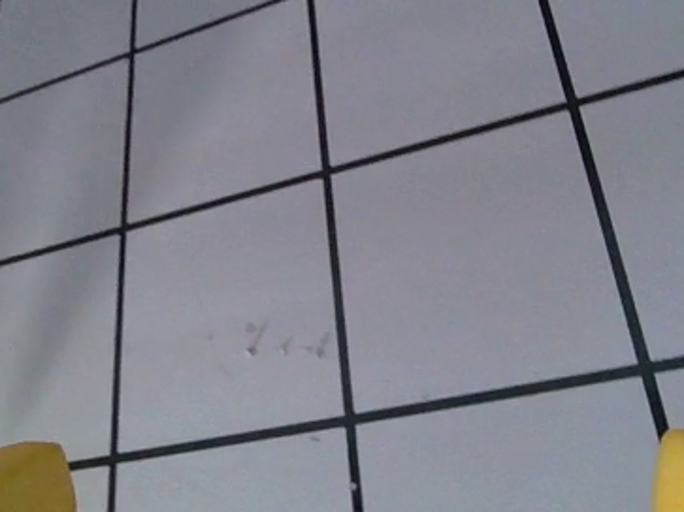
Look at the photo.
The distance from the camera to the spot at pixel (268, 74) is 33.6 centimetres.
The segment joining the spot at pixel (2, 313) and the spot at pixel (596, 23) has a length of 28.8 centimetres.
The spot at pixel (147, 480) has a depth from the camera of 28.7 centimetres.
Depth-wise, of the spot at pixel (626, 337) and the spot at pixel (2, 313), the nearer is the spot at pixel (626, 337).
